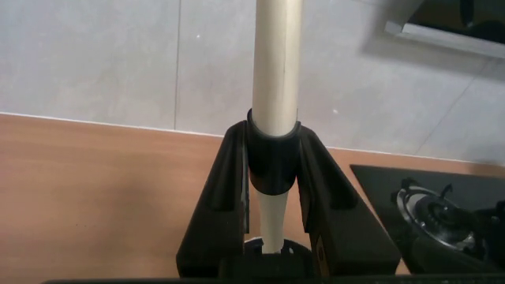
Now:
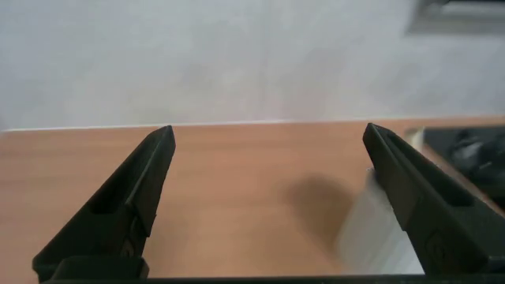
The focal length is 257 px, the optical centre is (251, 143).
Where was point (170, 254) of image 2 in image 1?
out of view
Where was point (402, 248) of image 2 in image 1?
out of view
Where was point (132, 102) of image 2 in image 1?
out of view
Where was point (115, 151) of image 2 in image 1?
out of view
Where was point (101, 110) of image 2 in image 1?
out of view
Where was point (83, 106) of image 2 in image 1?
out of view
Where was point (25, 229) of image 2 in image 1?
out of view
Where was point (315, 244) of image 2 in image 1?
out of view
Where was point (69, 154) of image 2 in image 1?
out of view
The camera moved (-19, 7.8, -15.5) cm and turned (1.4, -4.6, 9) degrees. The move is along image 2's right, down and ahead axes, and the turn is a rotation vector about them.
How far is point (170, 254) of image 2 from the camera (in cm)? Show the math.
Same point in image 1: out of view, so can't triangulate
Estimated depth ≈ 46.8 cm
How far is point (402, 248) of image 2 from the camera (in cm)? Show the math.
Same point in image 1: out of view, so can't triangulate
Estimated depth ≈ 36.0 cm
